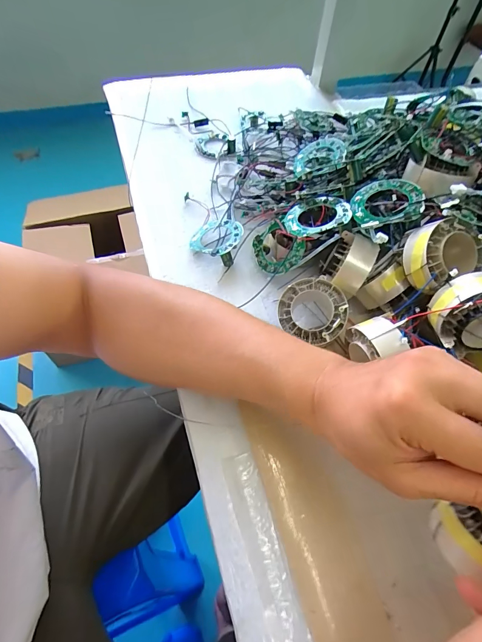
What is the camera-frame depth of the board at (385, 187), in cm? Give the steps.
Edges: (350, 209), (424, 194)
Physical size across the line of sight ~ 7.3 cm
Size in the image = sqrt((424 - 350)**2 + (209 - 194)**2) = 76 px
Focal length ~ 350 px
Distance from the camera = focal length * physical size / size in the image = 350 * 7.3 / 76 = 33.6 cm
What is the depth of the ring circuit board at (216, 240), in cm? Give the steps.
Edges: (191, 238), (242, 237)
Physical size across the line of sight ~ 6.1 cm
Size in the image = sqrt((242 - 191)**2 + (238 - 237)**2) = 51 px
Distance from the camera = focal length * physical size / size in the image = 350 * 6.1 / 51 = 41.9 cm
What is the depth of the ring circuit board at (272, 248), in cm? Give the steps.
Edges: (255, 236), (297, 265)
Physical size across the line of sight ~ 5.9 cm
Size in the image = sqrt((297 - 255)**2 + (265 - 236)**2) = 51 px
Distance from the camera = focal length * physical size / size in the image = 350 * 5.9 / 51 = 40.5 cm
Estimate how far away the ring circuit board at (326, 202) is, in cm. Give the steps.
Edges: (285, 228), (350, 206)
Physical size across the line of sight ~ 7.1 cm
Size in the image = sqrt((350 - 285)**2 + (228 - 206)**2) = 69 px
Distance from the camera = focal length * physical size / size in the image = 350 * 7.1 / 69 = 36.0 cm
